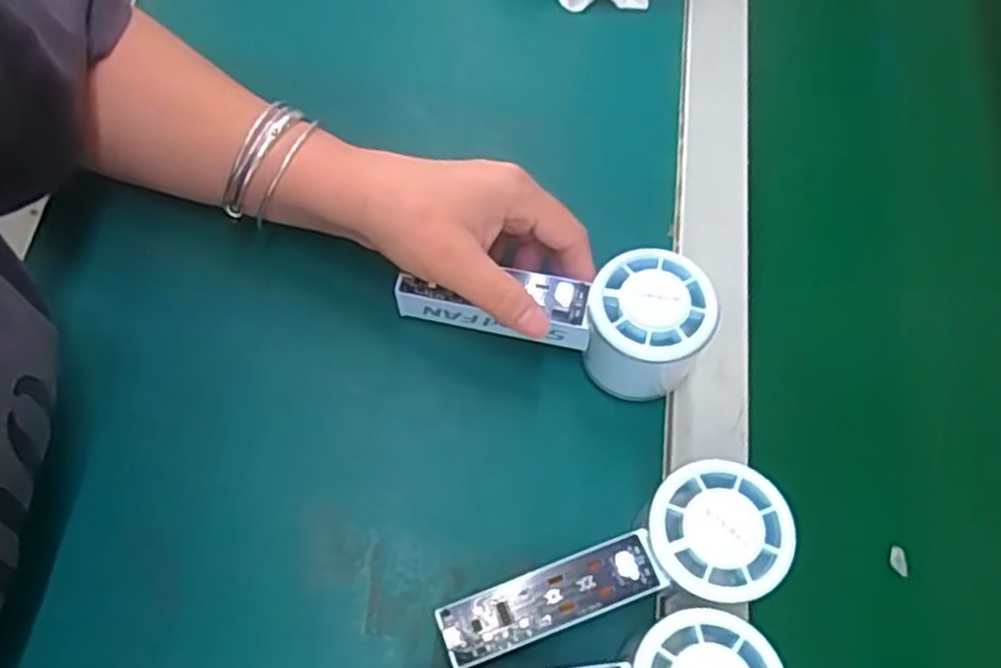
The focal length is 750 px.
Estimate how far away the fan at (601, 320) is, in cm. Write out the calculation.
Endpoints: (400, 316), (711, 283)
Physical size ≈ 15.5 cm
Size in pixels = √((711 - 400)² + (316 - 283)²) = 313 px
Distance = focal length × physical size / size in pixels = 750 × 15.5 / 313 = 37.1 cm
